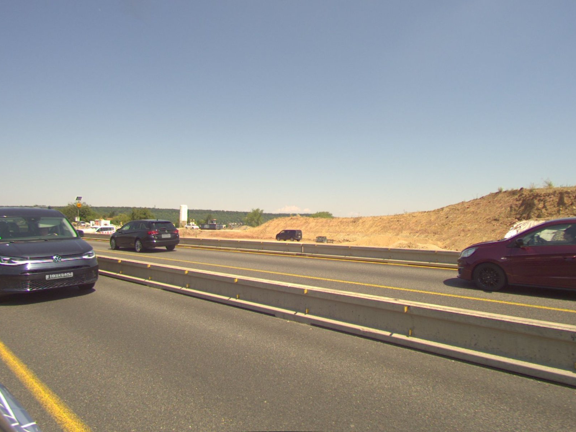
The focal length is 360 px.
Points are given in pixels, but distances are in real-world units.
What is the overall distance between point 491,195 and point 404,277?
1695 inches

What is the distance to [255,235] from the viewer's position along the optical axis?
76.6 metres

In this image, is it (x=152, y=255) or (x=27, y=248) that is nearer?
(x=27, y=248)

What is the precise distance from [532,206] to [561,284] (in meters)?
35.5

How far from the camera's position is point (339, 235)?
2452 inches

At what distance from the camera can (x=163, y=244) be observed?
15295mm

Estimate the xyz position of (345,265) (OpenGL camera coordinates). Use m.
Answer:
(1.81, -1.51, -11.33)

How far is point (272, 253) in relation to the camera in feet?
50.3

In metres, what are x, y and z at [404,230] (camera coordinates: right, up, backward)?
(17.01, -2.10, -52.39)

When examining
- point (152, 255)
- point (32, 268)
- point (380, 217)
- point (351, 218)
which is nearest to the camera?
point (32, 268)

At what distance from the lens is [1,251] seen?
24.0 ft

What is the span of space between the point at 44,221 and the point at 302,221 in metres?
65.4

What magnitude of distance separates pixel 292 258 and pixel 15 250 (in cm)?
857

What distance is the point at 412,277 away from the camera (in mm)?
8759

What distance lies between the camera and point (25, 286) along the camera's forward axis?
7.76 meters

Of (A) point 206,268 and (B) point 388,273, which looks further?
(A) point 206,268

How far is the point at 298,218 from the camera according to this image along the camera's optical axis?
248 feet

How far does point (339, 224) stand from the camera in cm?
6624

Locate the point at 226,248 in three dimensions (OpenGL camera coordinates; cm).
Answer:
(-295, -152, -1718)

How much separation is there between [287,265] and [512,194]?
4039 cm

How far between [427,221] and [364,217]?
14028 mm

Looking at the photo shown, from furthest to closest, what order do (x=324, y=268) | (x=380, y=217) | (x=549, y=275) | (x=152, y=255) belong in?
1. (x=380, y=217)
2. (x=152, y=255)
3. (x=324, y=268)
4. (x=549, y=275)

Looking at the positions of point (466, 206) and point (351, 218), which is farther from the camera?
point (351, 218)
